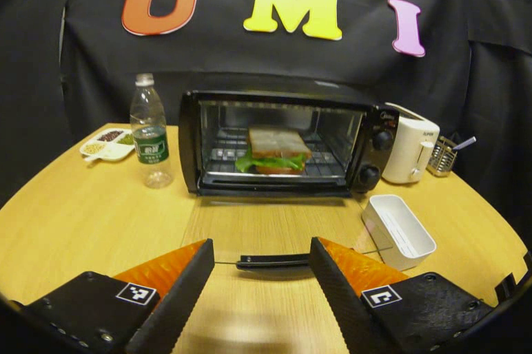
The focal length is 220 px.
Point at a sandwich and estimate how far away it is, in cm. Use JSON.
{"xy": [278, 152], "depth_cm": 34.3}
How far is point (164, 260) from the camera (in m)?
0.103
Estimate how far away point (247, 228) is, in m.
0.296
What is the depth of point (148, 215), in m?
0.288
